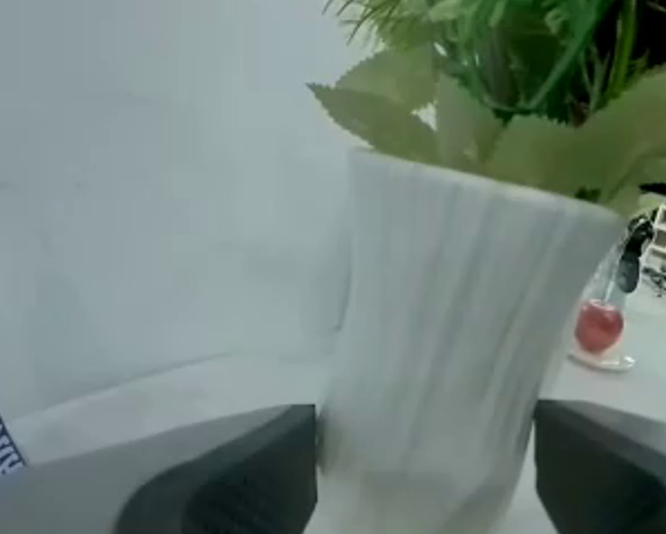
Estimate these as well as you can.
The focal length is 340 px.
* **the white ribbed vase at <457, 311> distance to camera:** 7 centimeters
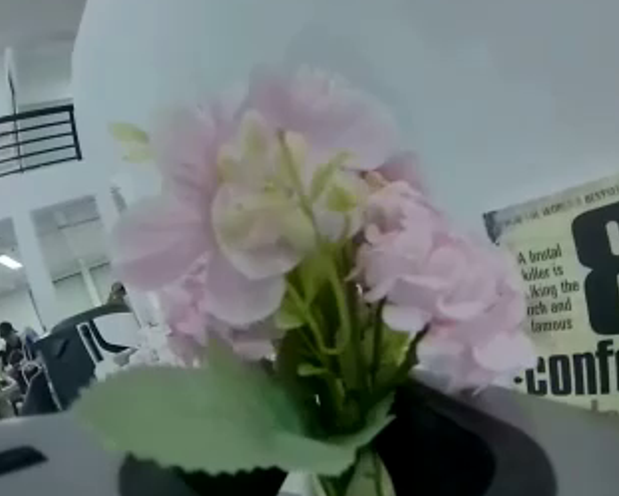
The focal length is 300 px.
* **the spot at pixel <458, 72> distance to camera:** 22 centimeters
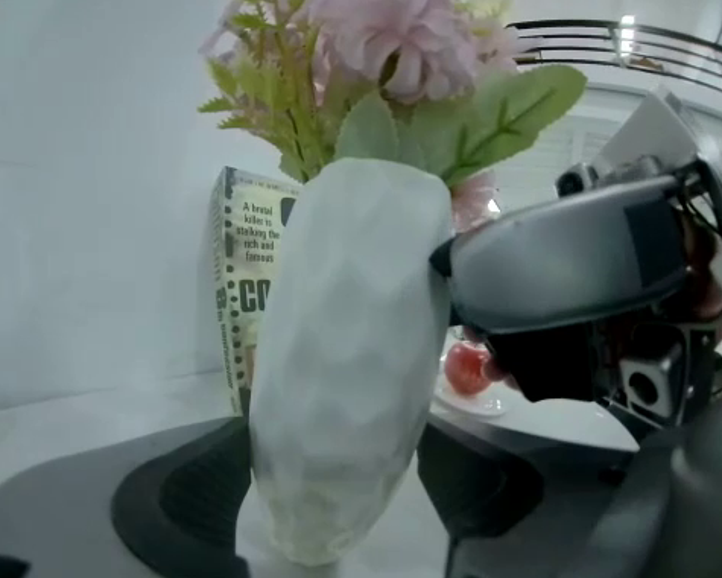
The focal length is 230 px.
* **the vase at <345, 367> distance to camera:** 5 centimeters
